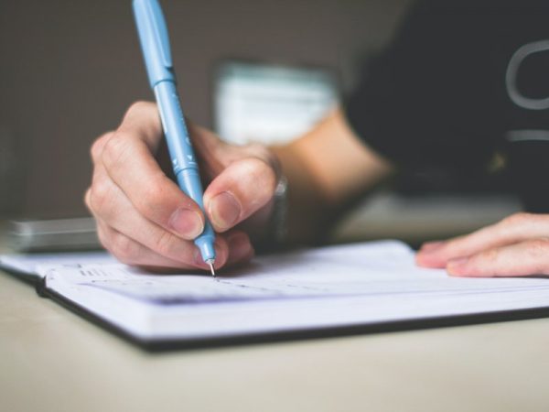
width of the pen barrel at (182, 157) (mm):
11
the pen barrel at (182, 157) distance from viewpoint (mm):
378
